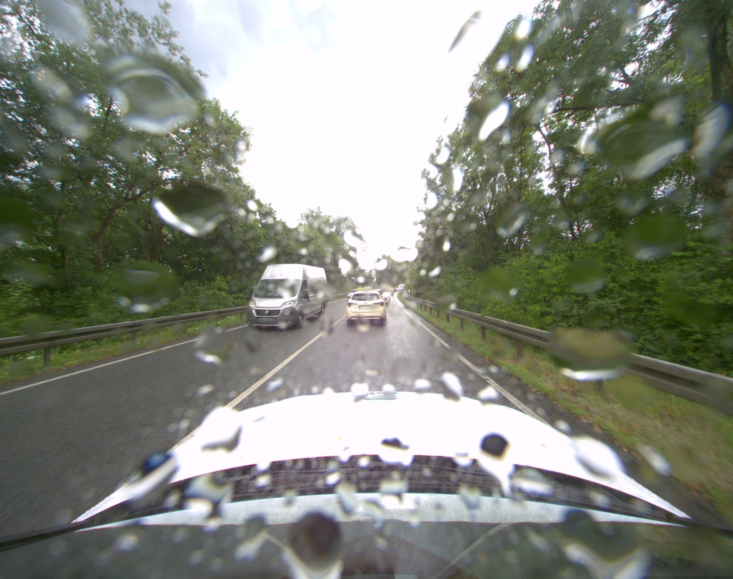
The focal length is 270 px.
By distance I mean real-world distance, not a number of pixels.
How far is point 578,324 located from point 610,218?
5937 mm

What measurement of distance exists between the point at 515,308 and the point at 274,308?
8.67 m

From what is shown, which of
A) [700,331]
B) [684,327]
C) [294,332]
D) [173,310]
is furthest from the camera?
[173,310]

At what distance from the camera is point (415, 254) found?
122ft

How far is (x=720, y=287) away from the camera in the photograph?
14.9 feet

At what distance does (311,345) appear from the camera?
297 inches

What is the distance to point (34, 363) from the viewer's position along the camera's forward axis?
229 inches

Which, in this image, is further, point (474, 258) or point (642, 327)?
point (474, 258)

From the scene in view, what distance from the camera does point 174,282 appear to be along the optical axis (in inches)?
566

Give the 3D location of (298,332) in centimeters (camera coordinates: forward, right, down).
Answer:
(964, -256, 156)

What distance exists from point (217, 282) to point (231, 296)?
3001 millimetres

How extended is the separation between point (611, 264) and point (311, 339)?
8398mm

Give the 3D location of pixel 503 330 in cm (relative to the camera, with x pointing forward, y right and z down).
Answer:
(606, 291, 94)

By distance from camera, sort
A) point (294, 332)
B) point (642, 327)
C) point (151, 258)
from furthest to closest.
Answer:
point (151, 258), point (294, 332), point (642, 327)

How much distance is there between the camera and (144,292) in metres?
11.8

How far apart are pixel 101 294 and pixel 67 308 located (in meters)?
0.86

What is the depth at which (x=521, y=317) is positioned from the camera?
673cm

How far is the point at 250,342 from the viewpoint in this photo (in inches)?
319

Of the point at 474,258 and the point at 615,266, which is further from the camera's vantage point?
the point at 474,258

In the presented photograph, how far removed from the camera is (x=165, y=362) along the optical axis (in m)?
5.85

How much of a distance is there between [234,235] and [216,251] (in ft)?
5.48

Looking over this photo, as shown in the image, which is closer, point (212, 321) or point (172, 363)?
point (172, 363)

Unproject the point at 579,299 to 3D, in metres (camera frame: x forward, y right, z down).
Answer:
(6.61, 5.01, 0.28)
